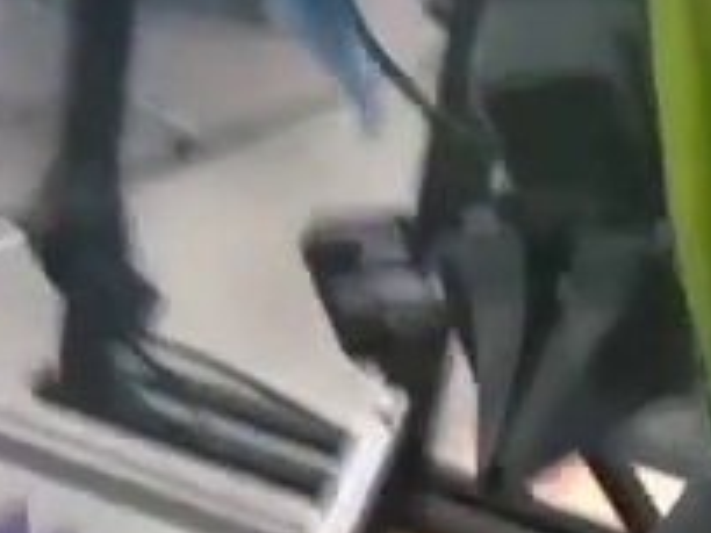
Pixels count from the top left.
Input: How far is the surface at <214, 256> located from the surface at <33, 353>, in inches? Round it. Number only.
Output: 27
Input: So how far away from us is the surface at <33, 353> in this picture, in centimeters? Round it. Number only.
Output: 258
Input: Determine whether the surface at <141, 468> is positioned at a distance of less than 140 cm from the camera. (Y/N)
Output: N.
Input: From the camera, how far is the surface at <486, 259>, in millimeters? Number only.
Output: 343
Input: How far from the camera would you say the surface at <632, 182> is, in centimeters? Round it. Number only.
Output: 33
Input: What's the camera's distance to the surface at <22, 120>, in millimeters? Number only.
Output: 3841
